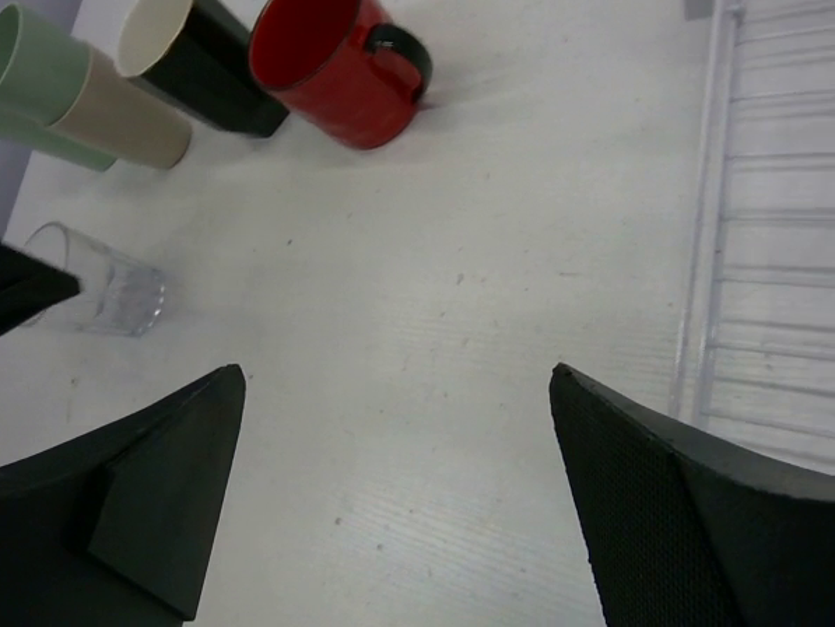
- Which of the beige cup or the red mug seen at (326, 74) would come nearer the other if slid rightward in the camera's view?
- The beige cup
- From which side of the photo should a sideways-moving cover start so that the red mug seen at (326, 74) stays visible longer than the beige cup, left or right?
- Left
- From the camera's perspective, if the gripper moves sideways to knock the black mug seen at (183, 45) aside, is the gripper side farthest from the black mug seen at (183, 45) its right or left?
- Right
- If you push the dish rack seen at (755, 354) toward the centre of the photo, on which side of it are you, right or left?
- Right
